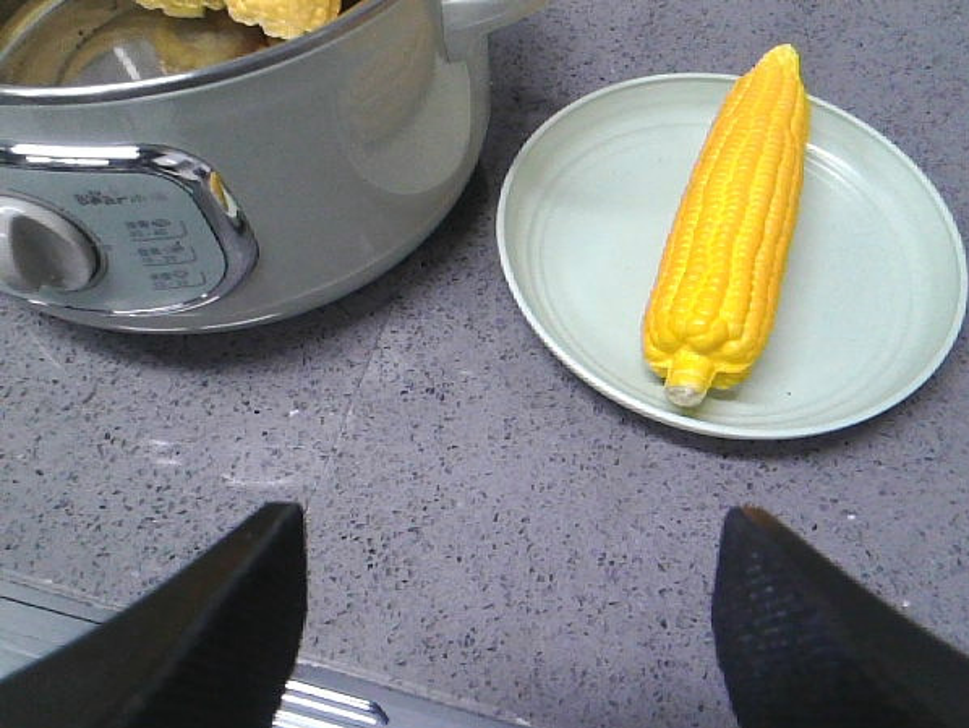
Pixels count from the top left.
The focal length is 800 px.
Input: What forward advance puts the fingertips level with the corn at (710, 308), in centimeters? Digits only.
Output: 18.1
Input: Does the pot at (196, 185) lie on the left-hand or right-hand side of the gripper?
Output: left
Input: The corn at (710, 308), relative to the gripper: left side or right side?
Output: right
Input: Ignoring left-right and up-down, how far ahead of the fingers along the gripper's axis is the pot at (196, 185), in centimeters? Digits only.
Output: 15.1
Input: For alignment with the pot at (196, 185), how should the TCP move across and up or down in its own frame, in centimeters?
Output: 9.8 to the left / 3.3 up
